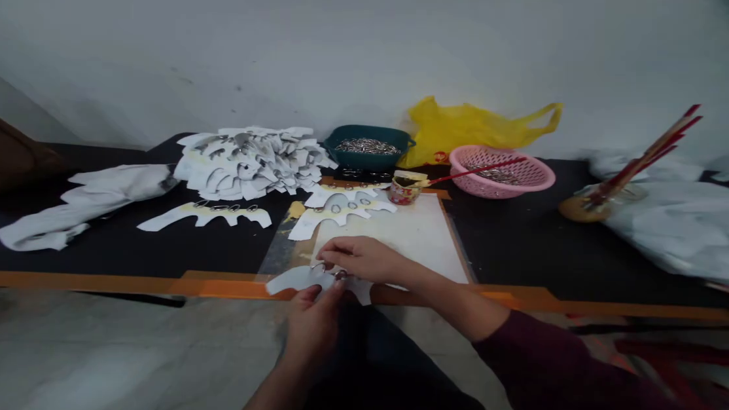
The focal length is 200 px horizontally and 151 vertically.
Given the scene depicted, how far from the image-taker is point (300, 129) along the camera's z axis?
1.783 feet

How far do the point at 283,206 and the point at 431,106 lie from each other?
19.24 inches

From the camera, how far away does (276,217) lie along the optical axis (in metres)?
0.404

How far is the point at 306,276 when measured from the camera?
256 mm

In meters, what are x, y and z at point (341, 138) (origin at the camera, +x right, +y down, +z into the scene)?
(-0.069, -0.254, 0.597)

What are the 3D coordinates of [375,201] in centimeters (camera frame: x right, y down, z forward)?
(2.4, -0.9, 47.0)

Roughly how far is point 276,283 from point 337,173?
392 mm

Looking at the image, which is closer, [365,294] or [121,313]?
[365,294]

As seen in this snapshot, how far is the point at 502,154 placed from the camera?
59.1cm

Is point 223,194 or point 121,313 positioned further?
point 121,313

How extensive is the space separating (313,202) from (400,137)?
0.413 meters

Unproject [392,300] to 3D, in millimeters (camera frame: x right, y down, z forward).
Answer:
(41, 187, 294)

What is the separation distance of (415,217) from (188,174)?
0.495 meters

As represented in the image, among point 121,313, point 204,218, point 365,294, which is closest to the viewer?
point 365,294

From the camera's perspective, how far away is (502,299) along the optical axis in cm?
31.9

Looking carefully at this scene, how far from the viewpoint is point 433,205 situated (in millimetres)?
481

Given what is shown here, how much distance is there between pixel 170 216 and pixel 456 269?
556mm

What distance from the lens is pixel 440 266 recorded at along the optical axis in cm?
36.0

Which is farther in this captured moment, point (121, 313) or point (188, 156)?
point (121, 313)

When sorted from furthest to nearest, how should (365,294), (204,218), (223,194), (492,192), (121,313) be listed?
(121,313) → (492,192) → (223,194) → (204,218) → (365,294)

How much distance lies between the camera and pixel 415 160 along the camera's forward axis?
575 millimetres

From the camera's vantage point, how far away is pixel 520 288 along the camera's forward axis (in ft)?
1.106

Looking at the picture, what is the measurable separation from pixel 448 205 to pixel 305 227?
335mm
